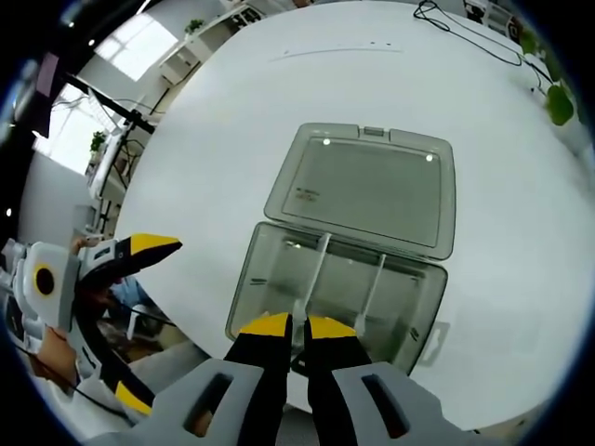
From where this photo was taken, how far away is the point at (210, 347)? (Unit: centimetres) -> 21 centimetres, roughly.
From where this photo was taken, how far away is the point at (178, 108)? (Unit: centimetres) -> 46 centimetres, roughly.
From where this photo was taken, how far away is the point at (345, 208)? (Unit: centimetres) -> 17 centimetres, roughly.
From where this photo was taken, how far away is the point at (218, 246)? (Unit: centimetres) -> 24 centimetres, roughly.
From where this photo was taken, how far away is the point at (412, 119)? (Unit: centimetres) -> 18 centimetres, roughly.
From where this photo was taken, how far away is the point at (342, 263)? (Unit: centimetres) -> 18 centimetres, roughly.
